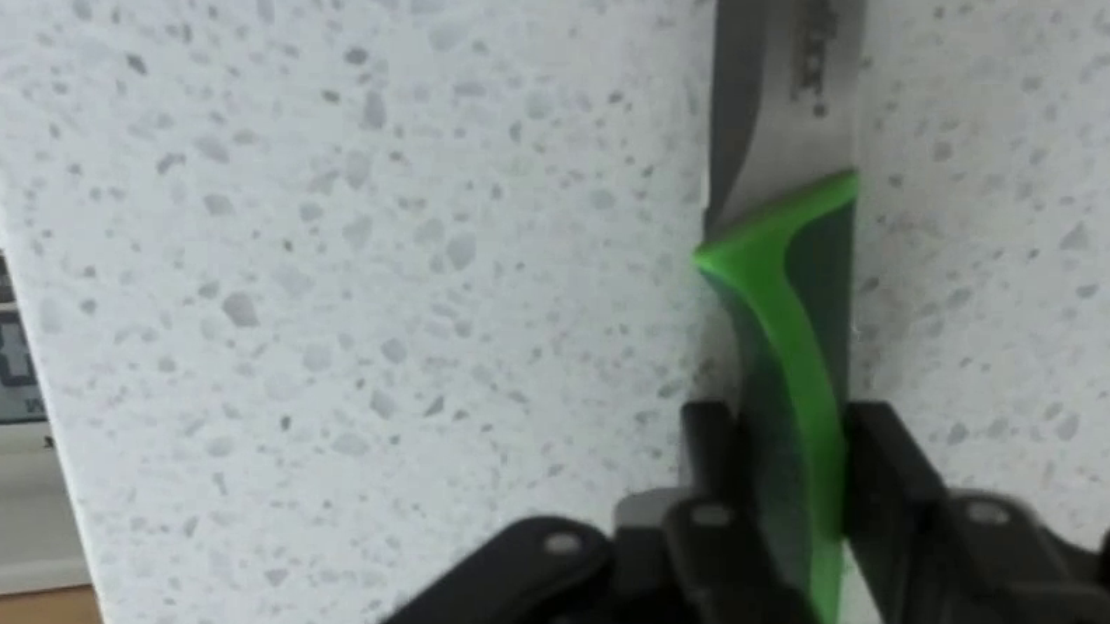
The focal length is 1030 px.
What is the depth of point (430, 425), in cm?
16.5
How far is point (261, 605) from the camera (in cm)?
17.2
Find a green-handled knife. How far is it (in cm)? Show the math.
Position in the image: (772, 257)
Edge pixels: (704, 239), (852, 246)
Size in pixels = √((852 - 704)² + (246 - 239)²) = 148 px
True size ≈ 2.1 cm
Distance = focal length × true size / size in pixels = 1030 × 2.1 / 148 = 14.6 cm
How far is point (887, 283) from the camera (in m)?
0.17
